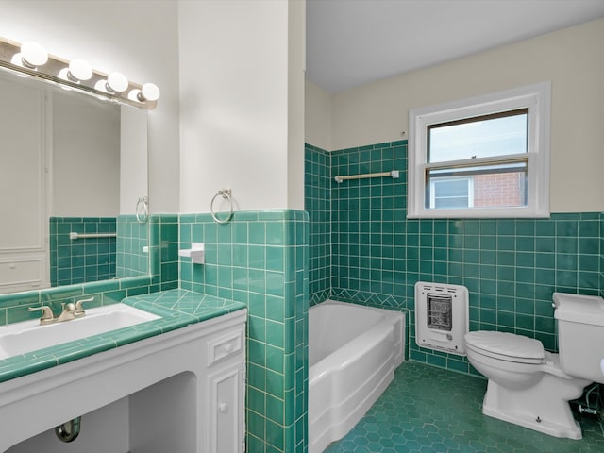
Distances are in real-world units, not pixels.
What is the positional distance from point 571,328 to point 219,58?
2.39 metres

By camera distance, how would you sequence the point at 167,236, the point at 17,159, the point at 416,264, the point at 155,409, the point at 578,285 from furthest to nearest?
the point at 416,264 → the point at 578,285 → the point at 167,236 → the point at 155,409 → the point at 17,159

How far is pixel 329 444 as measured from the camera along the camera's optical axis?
169 cm

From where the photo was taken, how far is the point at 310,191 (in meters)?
2.75

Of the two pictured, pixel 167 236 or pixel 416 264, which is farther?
pixel 416 264

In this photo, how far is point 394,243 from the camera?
2.69 meters

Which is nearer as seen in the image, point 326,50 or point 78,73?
point 78,73

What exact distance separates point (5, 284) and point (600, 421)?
125 inches

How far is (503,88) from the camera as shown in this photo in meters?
2.23

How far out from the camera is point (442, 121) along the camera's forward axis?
252 centimetres

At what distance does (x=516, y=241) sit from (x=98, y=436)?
2.79 metres

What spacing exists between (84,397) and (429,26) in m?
2.63

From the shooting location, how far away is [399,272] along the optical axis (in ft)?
8.76

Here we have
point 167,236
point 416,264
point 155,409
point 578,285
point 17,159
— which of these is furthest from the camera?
point 416,264

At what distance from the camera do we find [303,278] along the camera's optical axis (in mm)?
1393

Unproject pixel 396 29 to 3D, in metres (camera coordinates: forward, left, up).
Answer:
(2.05, -0.64, 1.34)

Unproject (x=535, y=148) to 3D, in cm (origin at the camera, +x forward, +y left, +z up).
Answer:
(217, -167, 56)

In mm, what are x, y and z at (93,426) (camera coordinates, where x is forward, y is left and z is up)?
(1448, 996, -955)

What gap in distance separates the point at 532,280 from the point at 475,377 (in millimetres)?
855

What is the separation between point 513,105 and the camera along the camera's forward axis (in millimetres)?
2240

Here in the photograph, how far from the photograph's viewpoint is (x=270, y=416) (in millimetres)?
1363

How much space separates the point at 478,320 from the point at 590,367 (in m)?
0.72

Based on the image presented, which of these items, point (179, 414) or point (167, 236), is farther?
point (167, 236)
